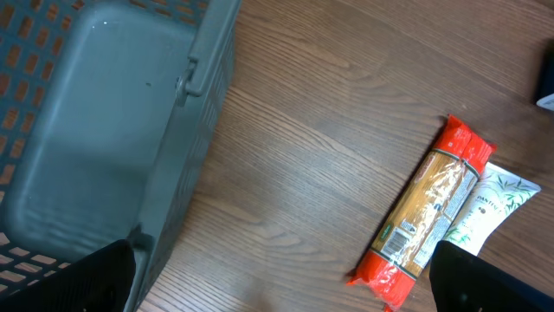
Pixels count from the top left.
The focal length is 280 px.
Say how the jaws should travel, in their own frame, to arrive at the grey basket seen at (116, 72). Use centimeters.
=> left 24.0, up 0.3, forward 35.5
